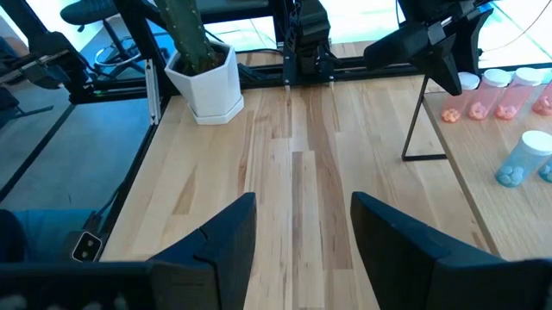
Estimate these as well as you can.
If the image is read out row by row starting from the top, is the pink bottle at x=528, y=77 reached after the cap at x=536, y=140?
No.
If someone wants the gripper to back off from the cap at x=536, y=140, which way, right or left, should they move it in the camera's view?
Left.
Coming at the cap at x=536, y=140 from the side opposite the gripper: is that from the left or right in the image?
Right.
